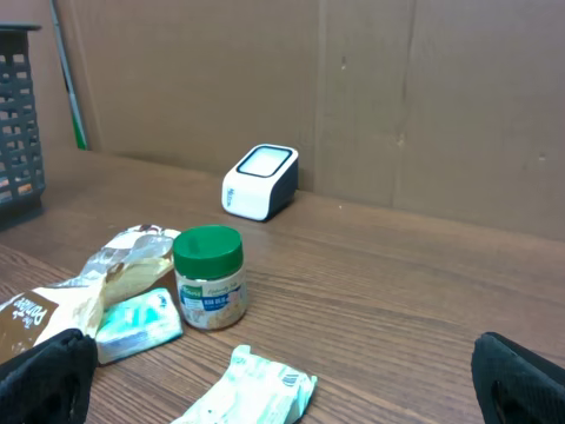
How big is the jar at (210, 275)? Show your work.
True span ≈ 9.8 cm
Edge pixels: (205, 227), (216, 327)
Apparent span = sqrt((216 - 205)^2 + (327 - 227)^2) = 101 px
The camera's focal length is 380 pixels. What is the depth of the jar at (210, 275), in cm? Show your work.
Distance from the camera = focal length * true span / apparent span = 380 * 9.8 / 101 = 36.9 cm
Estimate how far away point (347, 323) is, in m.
0.383
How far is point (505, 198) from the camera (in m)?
0.550
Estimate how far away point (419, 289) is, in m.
0.435
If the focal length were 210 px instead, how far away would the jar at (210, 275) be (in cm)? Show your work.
Distance from the camera = focal length * true span / apparent span = 210 * 9.8 / 101 = 20.4 cm
